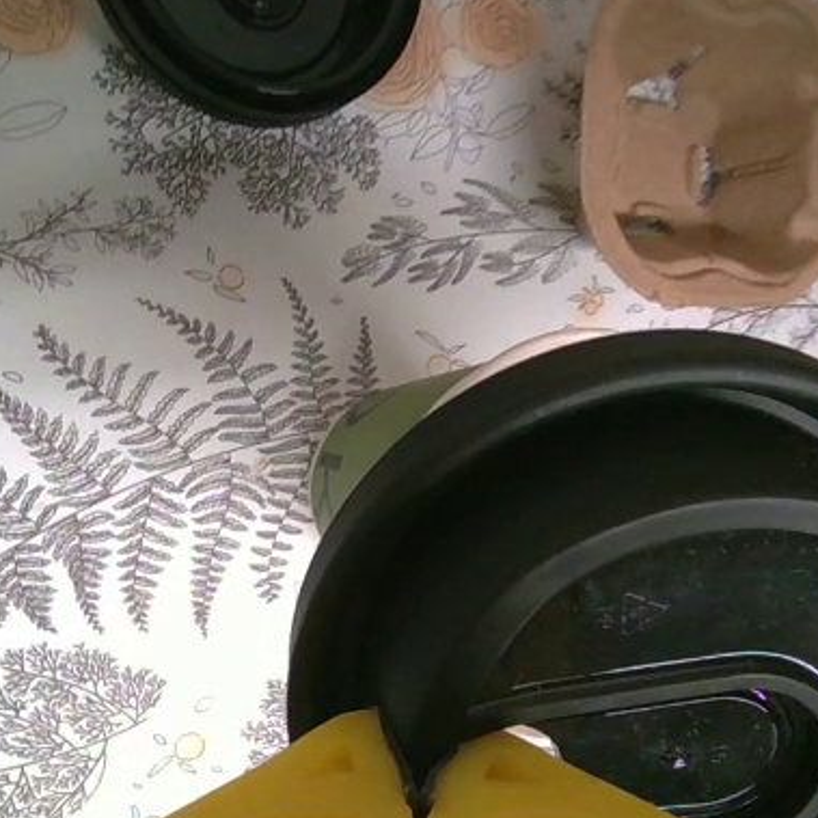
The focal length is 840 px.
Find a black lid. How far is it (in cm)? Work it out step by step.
Pixel: (268, 31)
Edges: (117, 33), (409, 33)
Apparent span = 409 - 117 = 292 px
Physical span ≈ 7.9 cm
Depth = focal length × physical span / apparent span = 840 × 7.9 / 292 = 22.7 cm
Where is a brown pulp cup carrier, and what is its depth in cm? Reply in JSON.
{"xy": [762, 160], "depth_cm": 29.4}
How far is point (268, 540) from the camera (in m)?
0.264
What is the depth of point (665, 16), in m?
0.269
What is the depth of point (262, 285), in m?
0.257
